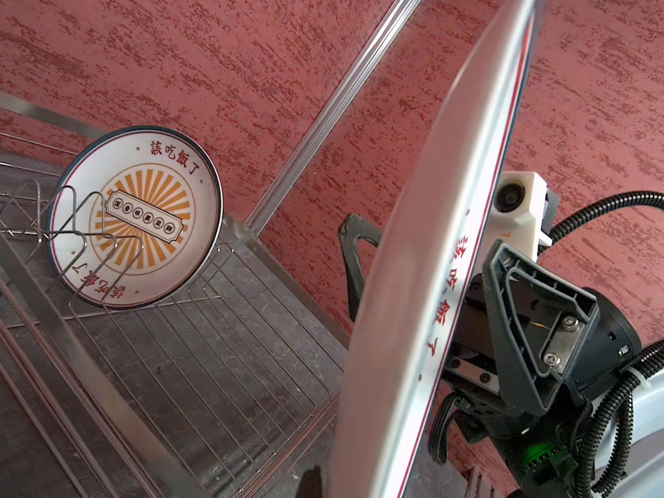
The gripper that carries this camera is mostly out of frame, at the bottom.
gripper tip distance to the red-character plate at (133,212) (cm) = 35.9
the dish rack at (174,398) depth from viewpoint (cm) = 35.8
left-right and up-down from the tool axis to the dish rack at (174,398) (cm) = 14.6 to the left; 17.1 down
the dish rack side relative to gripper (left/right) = left
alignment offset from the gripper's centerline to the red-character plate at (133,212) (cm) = 19.3 to the left; 2.7 down
